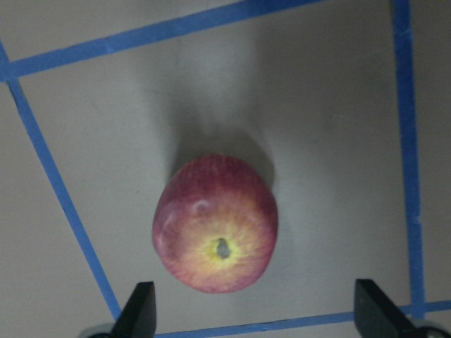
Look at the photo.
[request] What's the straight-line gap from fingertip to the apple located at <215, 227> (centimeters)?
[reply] 3.5
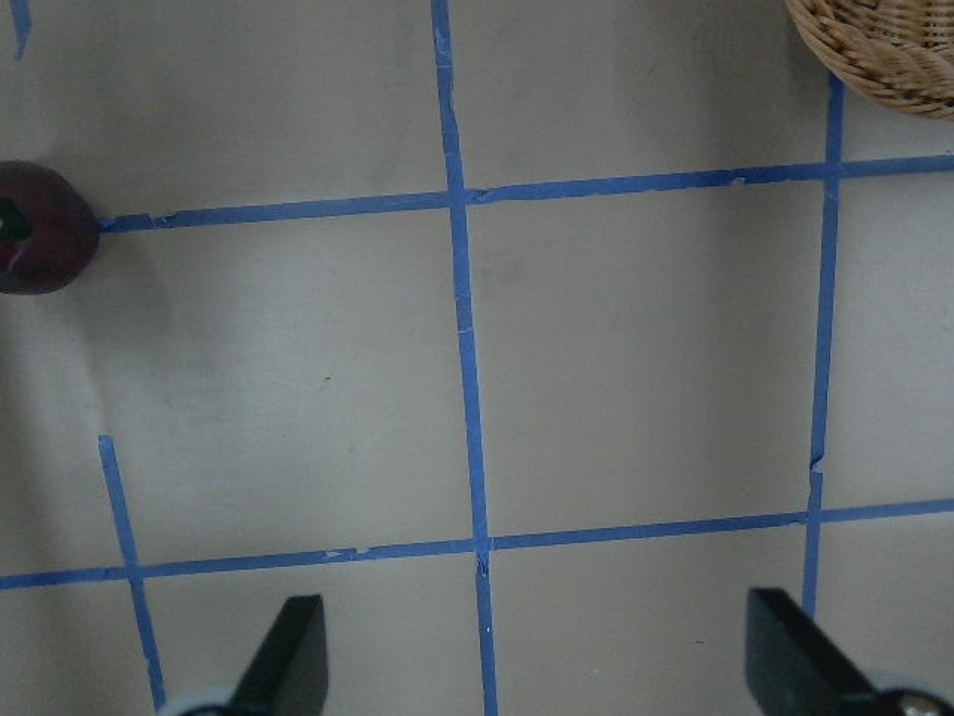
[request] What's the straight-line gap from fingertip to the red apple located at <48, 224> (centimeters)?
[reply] 34.6
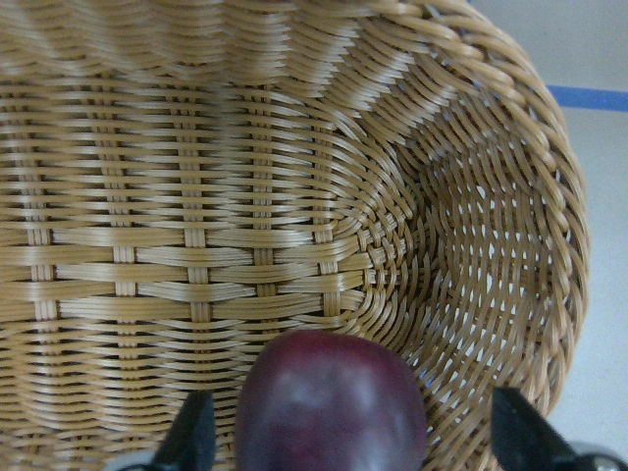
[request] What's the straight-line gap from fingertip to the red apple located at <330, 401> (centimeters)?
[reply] 1.6
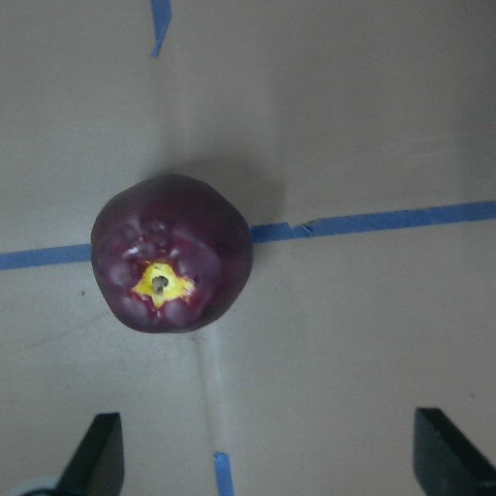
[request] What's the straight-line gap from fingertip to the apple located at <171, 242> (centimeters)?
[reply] 7.7
